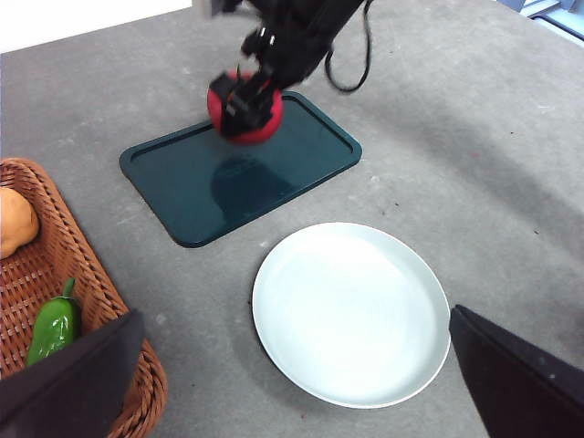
Question: Are my jaws positioned on the left of the brown wicker basket located at (x=35, y=271)? Return a boolean.
Answer: False

Question: If we want the gripper farther from the green pepper located at (x=57, y=324), do we nudge it right or left?
Answer: Right

Question: Would the gripper fingertips undershoot the green pepper located at (x=57, y=324) given a forward move of 22 centimetres? Return a boolean.
Answer: False

Question: Would a 10 centimetres advance along the gripper axis move the fingertips beyond the level of the brown wicker basket located at (x=35, y=271)? Return a boolean.
Answer: False

